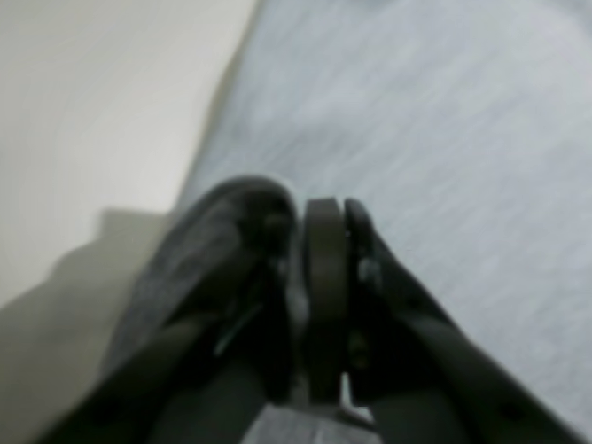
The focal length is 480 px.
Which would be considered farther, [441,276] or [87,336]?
[441,276]

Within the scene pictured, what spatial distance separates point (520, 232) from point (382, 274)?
150 millimetres

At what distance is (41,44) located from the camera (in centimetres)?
12.8

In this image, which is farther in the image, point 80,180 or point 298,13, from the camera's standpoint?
point 298,13

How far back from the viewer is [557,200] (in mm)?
230

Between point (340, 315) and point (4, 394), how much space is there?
0.269ft

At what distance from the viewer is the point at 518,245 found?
0.691 ft

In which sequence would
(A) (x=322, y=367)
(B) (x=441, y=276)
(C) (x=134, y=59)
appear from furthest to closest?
(B) (x=441, y=276) > (C) (x=134, y=59) > (A) (x=322, y=367)

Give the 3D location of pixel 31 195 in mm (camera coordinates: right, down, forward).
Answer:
(-65, -6, 121)

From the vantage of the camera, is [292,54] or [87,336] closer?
[87,336]

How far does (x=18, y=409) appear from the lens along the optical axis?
0.114 m

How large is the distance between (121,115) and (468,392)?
0.371 feet

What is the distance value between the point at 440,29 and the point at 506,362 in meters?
0.144

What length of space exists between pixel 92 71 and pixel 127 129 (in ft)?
0.058

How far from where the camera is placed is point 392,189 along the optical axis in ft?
0.588

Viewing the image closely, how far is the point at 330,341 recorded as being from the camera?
95 mm

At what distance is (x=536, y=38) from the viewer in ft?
0.787

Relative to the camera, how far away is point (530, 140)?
0.739 ft

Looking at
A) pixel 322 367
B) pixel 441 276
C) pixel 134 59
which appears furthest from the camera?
pixel 441 276

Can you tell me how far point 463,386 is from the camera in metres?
0.064

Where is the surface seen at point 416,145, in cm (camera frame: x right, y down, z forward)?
(4.8, -3.0, 18.9)

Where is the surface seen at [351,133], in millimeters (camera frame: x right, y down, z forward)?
(20, -32, 173)
